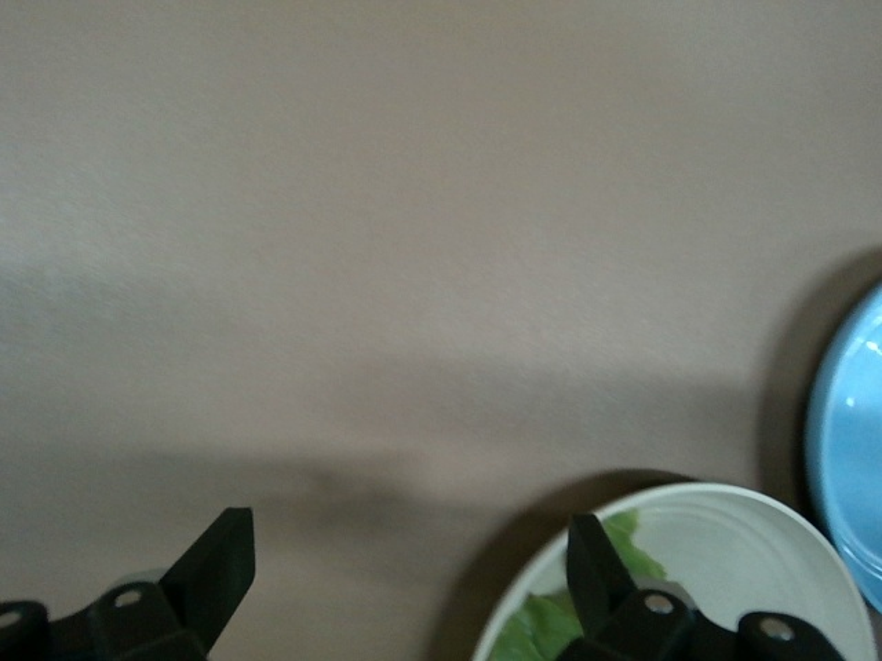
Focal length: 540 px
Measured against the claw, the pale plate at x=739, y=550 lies right.
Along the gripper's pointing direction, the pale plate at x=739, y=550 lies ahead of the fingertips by 74 mm.
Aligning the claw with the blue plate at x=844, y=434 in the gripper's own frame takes 207 mm right and 5 mm up.
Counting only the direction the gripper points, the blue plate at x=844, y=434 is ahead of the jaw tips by 98 mm.
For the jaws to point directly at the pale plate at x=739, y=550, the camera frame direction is down.
